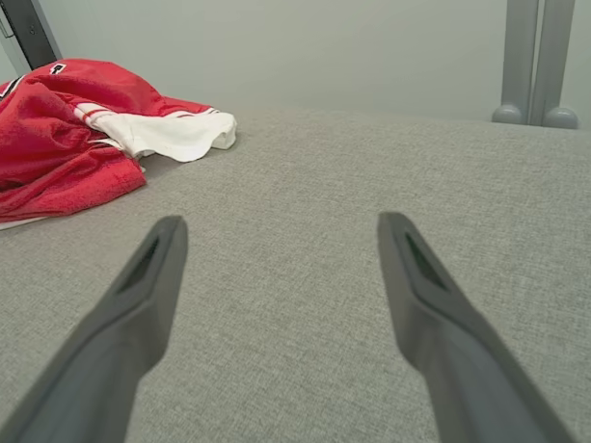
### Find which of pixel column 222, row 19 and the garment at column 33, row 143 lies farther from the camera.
Pixel column 222, row 19

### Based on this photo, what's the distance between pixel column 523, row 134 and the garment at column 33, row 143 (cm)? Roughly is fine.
37 cm

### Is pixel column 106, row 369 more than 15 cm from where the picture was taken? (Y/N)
N

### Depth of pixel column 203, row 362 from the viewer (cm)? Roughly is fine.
23 cm

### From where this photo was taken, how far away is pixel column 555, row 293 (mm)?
229 mm

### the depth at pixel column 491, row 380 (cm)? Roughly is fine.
7 cm

